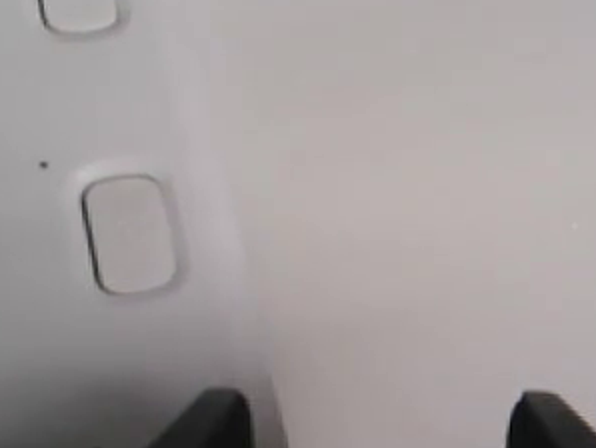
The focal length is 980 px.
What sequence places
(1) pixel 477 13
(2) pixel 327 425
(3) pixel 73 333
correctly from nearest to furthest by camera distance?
1. (3) pixel 73 333
2. (2) pixel 327 425
3. (1) pixel 477 13

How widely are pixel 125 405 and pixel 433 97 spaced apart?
0.091m

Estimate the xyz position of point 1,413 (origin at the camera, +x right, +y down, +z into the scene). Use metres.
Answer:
(-0.040, 0.025, 0.136)

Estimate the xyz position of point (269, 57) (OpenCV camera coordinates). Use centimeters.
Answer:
(-0.6, -3.2, 19.2)

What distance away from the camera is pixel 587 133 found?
0.197 metres

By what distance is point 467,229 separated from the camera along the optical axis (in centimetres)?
18.7

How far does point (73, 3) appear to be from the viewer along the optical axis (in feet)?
0.518

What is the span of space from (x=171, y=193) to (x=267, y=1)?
6.2cm

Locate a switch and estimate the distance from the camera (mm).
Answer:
[127,233], 147 mm

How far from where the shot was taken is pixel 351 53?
0.195 metres

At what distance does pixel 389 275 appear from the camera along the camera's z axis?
0.596ft

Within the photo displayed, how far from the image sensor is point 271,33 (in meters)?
0.194

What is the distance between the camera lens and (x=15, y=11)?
156mm

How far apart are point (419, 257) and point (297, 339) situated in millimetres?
28

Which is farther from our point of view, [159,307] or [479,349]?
[479,349]

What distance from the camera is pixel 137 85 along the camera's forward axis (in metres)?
0.155

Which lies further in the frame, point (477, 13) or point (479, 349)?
point (477, 13)
